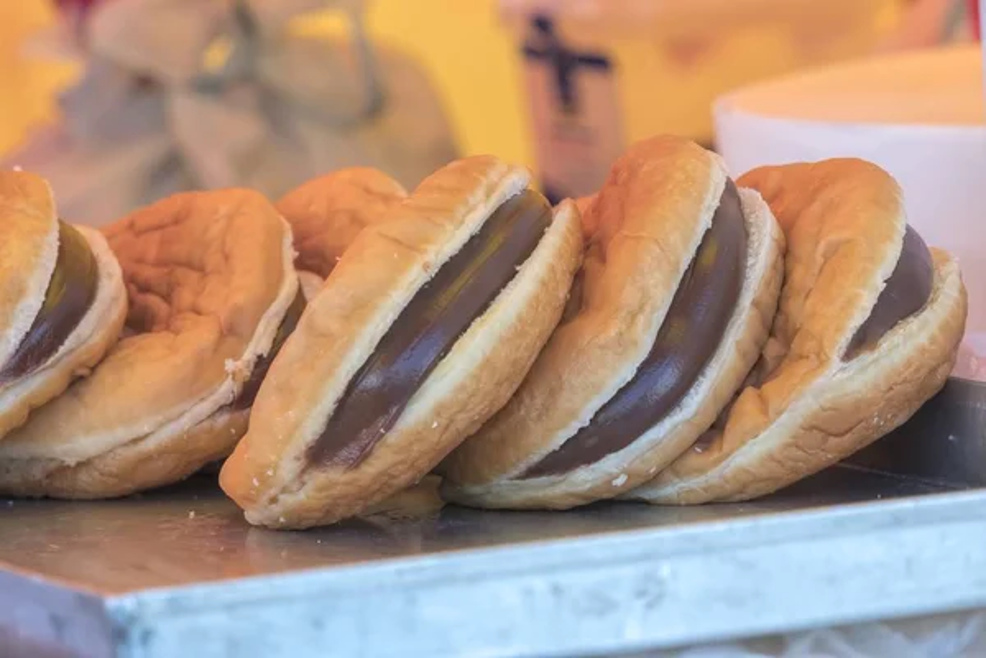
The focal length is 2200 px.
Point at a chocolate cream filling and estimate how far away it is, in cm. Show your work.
Pixel: (668, 349)
Endpoints: (559, 474), (743, 221)
Size in pixels = sqrt((743 - 559)^2 + (474 - 221)^2) = 313 px
True size: about 7.7 cm
Depth = focal length * true size / size in pixels = 2200 * 7.7 / 313 = 54.1 cm
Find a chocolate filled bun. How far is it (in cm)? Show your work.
Pixel: (408, 347)
Endpoints: (250, 522), (539, 196)
Size in pixels = sqrt((539 - 250)^2 + (522 - 196)^2) = 436 px
True size: about 10.5 cm
Depth = focal length * true size / size in pixels = 2200 * 10.5 / 436 = 53.0 cm
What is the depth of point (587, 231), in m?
0.584
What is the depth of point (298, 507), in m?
0.534
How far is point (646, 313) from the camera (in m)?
0.539
